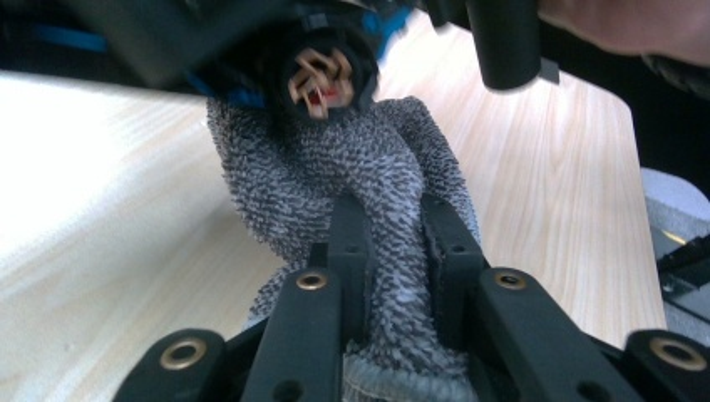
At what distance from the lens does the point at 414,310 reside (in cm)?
7.7

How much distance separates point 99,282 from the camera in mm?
143

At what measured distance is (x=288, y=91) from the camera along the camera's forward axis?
8.6cm

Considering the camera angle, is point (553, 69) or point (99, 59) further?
point (553, 69)

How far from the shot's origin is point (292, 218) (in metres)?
0.095

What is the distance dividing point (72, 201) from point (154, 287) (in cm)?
6.0

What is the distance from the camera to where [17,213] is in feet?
0.504

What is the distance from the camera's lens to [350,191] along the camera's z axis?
96 millimetres

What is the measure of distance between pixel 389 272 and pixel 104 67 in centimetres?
7.0

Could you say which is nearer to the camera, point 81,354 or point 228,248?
point 81,354

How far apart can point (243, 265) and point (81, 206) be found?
0.256 ft

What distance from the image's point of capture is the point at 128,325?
13.6 cm

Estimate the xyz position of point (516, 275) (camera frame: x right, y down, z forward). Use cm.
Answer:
(3.2, 1.5, 7.2)

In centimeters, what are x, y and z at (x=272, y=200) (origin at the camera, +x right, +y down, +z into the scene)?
(-2.2, 0.0, 9.7)

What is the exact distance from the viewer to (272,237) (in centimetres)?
9.8

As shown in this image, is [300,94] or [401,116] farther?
[401,116]
